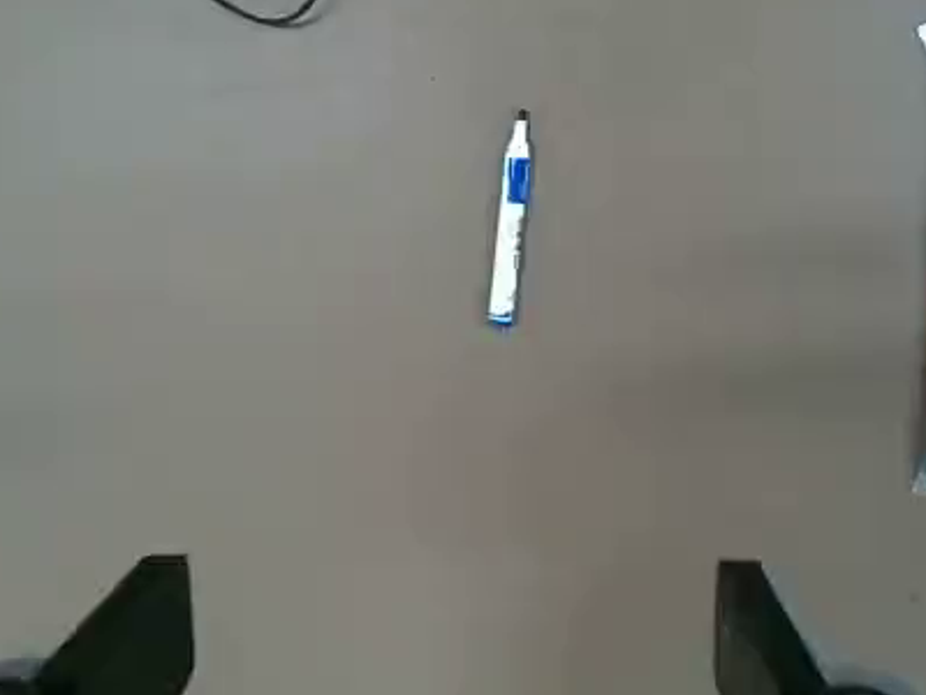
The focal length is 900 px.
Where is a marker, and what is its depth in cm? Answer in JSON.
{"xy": [519, 158], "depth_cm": 56.3}
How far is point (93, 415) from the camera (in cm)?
60.5
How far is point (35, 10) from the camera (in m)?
0.572
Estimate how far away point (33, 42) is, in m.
0.575
